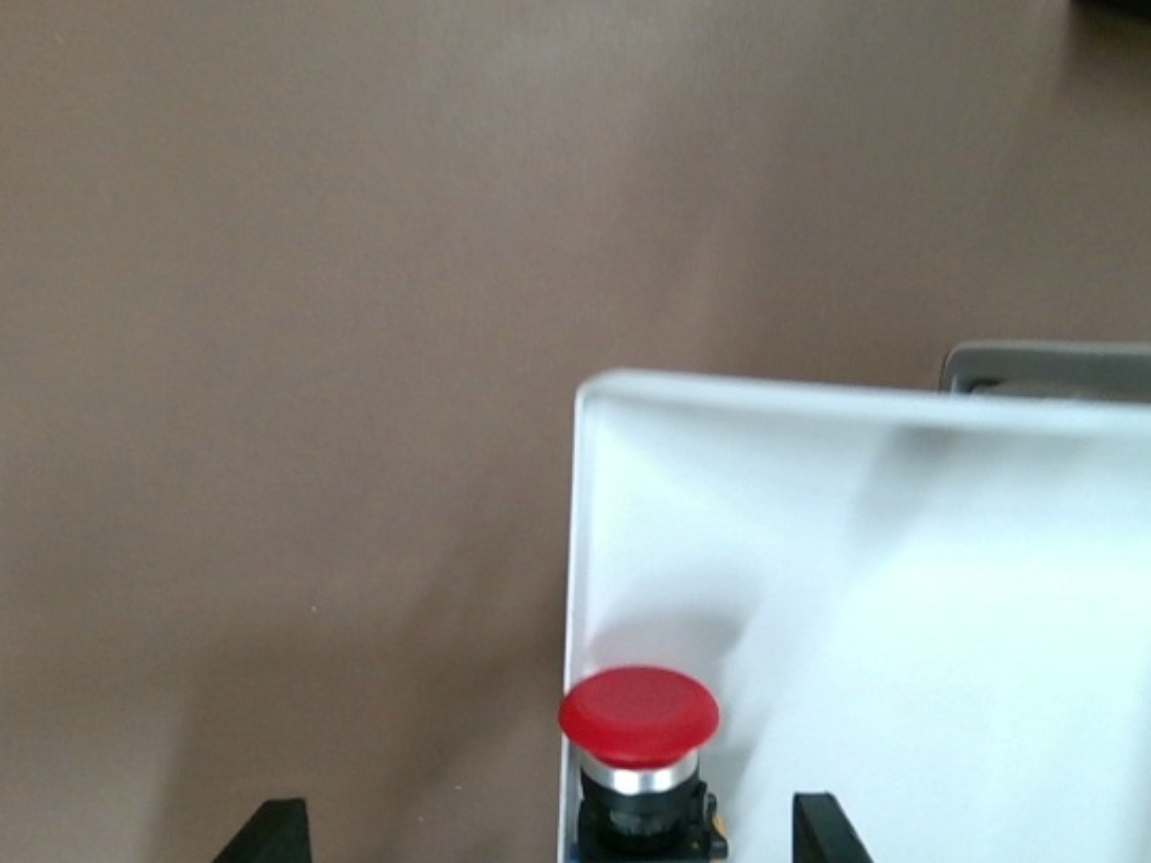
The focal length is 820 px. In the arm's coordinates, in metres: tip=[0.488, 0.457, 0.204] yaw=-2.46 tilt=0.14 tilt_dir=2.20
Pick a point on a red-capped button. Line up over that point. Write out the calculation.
Red-capped button: pixel (639, 719)
Going straight down, the gripper lands at: (560, 710)
Gap right in the image ≈ 0.019 m
Gap up in the image ≈ 0.000 m
Image right, in the arm's axes = (cos(yaw), sin(yaw)) = (cos(-2.46), sin(-2.46)) = (-0.777, -0.630)
Image up, in the arm's axes = (-sin(yaw), cos(yaw)) = (0.630, -0.777)
Move = gap right · image right + gap up · image up = 0.019 · (-0.777, -0.630) + 0.000 · (0.630, -0.777) = (-0.015, -0.012) m
Target = tip + move = (0.488, 0.457) + (-0.015, -0.012) = (0.473, 0.445) m
Length of the move = √((-0.015)² + (-0.012)²) = 0.019 m
Lined up already (within 0.02 m)? 0.019 < 0.02, so yes
